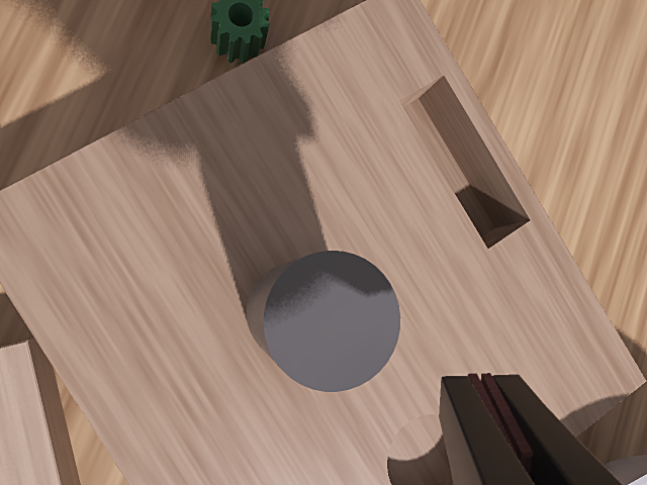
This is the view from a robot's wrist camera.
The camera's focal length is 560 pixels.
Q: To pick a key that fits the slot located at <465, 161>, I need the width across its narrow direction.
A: about 0.8 in
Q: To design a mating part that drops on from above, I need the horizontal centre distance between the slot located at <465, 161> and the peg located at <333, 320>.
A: about 3.4 in
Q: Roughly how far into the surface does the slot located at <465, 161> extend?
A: about 1.0 in
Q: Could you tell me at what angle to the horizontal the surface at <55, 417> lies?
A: about 90°
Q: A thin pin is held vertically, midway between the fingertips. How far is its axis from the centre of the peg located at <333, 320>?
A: about 1.0 in
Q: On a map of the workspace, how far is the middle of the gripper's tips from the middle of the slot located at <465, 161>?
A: about 3.2 in
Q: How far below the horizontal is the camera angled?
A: about 77°
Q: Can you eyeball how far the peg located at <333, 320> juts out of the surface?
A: about 2.3 in
